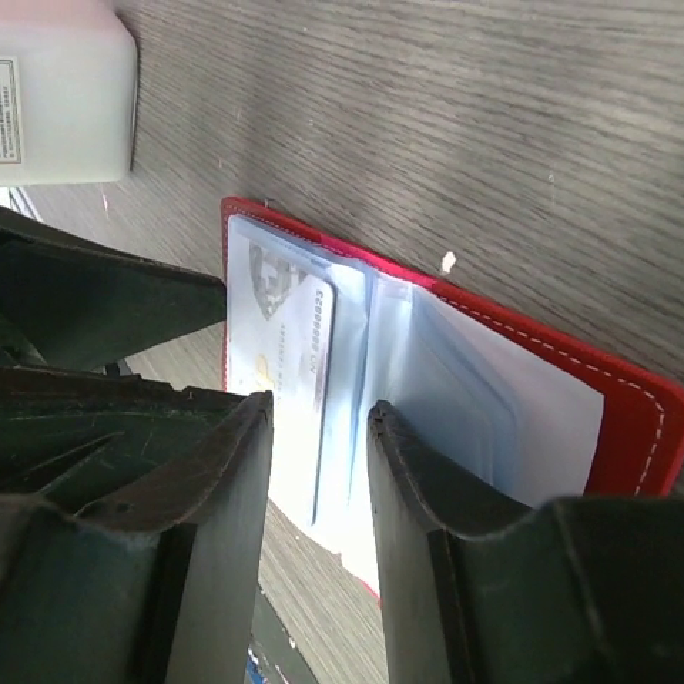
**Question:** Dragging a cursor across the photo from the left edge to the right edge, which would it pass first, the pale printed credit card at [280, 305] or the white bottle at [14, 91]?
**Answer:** The white bottle.

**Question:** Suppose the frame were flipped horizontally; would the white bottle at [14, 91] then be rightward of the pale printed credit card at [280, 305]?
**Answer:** Yes.

